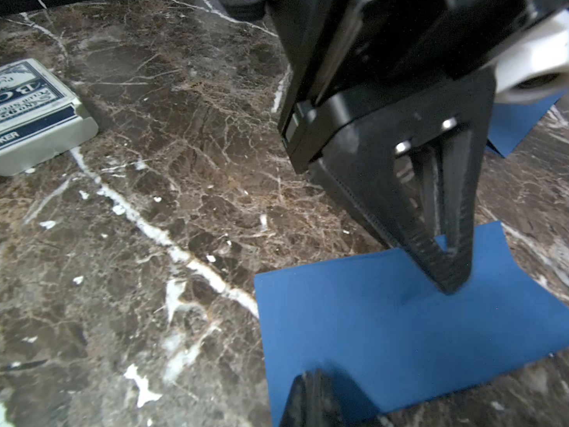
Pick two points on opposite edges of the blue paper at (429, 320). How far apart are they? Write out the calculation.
Real span ≈ 12.8 cm
Edges: (265, 357), (550, 294)
Span in the image = √((550 - 265)² + (357 - 294)²) = 292 px
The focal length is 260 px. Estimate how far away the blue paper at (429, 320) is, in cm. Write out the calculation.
Depth = focal length · real span / span in the image = 260 · 12.8 / 292 = 11.4 cm
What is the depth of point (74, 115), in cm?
17.6
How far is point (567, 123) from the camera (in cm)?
20.4
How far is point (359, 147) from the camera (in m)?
0.084
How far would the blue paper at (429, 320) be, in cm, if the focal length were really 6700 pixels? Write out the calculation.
Depth = focal length · real span / span in the image = 6700 · 12.8 / 292 = 293.7 cm
